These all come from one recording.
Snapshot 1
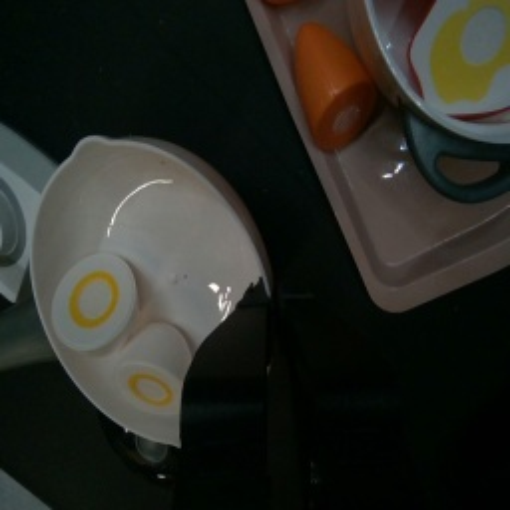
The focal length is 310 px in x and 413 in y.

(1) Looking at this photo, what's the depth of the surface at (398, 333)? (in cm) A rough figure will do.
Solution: 22 cm
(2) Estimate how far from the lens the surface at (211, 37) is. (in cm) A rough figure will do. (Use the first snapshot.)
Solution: 20 cm
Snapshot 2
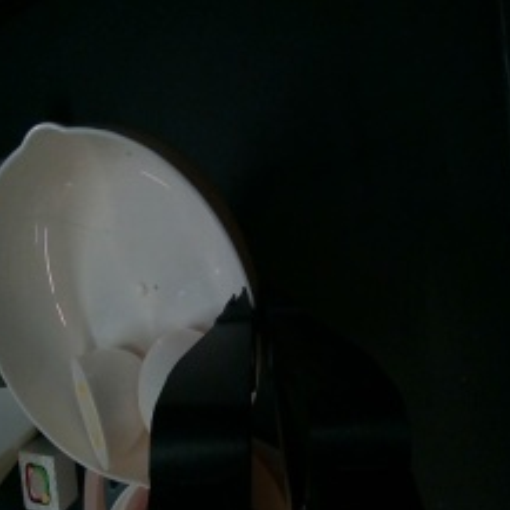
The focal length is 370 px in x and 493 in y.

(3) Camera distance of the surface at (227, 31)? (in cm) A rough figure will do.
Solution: 22 cm
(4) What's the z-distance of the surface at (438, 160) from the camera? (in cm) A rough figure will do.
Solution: 20 cm
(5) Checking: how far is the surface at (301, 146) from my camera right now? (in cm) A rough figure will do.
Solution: 22 cm
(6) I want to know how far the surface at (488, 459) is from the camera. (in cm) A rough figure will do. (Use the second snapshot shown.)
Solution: 20 cm
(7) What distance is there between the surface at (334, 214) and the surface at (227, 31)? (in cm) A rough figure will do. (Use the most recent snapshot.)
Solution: 11 cm
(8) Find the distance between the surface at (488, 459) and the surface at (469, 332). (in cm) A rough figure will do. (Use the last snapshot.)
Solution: 5 cm
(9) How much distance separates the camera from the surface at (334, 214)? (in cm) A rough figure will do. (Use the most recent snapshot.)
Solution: 21 cm
